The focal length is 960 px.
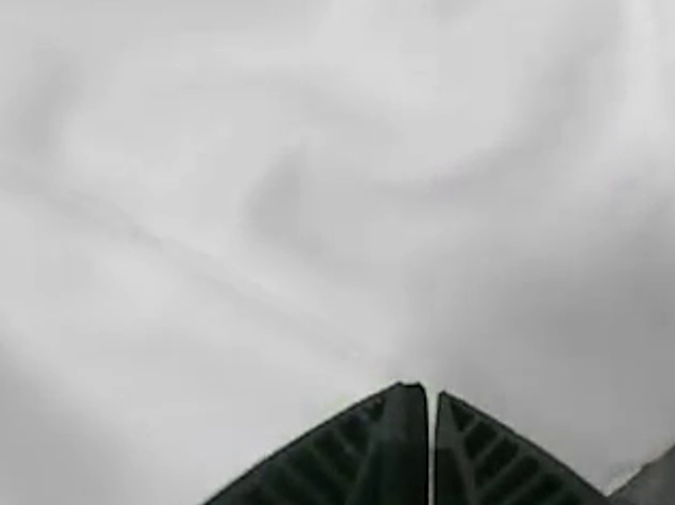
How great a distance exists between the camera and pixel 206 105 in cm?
15.3

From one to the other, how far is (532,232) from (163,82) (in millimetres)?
61

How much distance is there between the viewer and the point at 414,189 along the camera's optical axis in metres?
0.153

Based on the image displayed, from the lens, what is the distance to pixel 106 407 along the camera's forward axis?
0.541 feet

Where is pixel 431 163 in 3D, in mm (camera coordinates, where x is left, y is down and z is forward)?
(-15, -14, 152)

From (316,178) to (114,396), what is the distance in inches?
1.91

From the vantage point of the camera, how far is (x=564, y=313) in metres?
0.154

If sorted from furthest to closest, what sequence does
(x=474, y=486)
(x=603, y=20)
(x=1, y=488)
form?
(x=1, y=488) > (x=603, y=20) > (x=474, y=486)

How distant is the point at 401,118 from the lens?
0.151 metres

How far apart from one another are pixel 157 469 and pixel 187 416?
1.1cm

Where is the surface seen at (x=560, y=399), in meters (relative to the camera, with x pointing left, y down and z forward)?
(-0.037, 0.025, 0.157)

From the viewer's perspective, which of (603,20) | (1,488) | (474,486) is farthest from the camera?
(1,488)

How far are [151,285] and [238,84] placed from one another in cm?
3.5

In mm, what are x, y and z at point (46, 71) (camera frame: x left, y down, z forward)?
(43, -27, 154)

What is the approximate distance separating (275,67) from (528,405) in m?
0.068

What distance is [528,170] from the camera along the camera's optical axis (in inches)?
5.95

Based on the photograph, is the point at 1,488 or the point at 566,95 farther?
the point at 1,488

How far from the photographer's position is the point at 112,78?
0.503 ft

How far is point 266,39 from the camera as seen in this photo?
0.151 metres

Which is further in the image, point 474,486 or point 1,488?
point 1,488

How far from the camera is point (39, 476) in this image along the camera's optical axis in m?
0.168

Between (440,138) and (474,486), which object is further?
(440,138)

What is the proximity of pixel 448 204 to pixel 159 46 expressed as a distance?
0.050 metres
